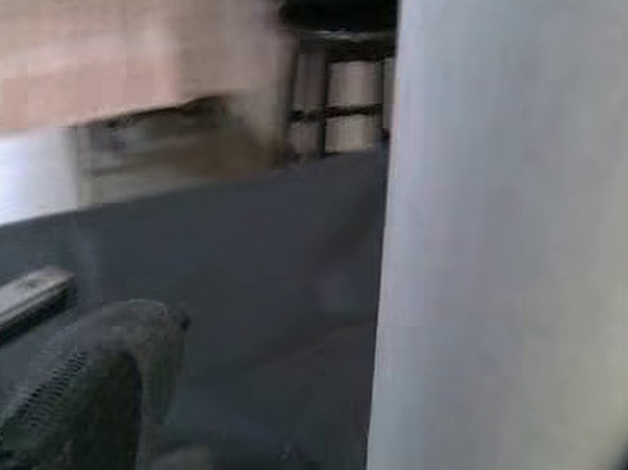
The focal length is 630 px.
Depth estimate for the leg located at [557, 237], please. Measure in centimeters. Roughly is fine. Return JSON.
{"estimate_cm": 6}
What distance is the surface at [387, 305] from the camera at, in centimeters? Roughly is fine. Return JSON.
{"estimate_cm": 7}
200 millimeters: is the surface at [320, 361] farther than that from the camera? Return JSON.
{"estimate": true}
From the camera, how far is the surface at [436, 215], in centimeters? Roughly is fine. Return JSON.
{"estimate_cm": 6}
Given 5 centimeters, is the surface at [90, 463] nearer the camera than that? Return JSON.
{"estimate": false}
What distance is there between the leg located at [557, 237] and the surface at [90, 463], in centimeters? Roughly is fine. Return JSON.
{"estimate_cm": 5}
